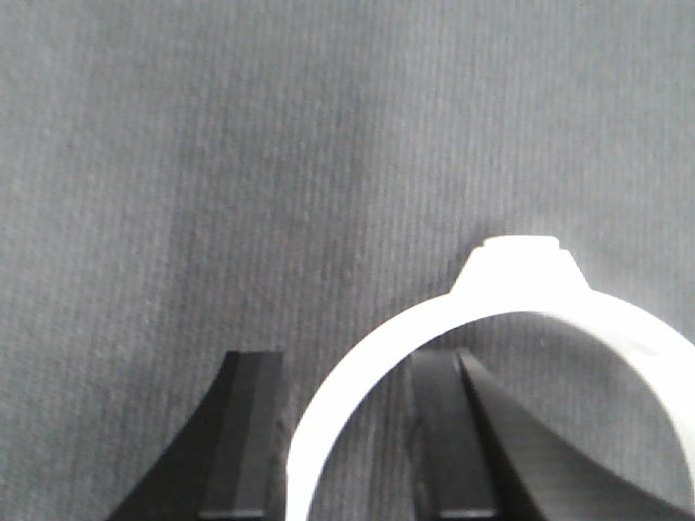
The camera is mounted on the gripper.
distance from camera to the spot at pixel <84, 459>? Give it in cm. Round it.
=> Looks like 13 cm.
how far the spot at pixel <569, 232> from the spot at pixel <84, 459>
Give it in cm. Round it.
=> About 14 cm, straight-line.
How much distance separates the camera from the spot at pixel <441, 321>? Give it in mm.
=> It's 122 mm away.
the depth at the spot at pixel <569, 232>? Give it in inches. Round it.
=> About 6 in from the camera.
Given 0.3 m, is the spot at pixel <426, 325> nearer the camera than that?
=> yes
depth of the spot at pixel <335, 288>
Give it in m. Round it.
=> It's roughly 0.14 m from the lens.
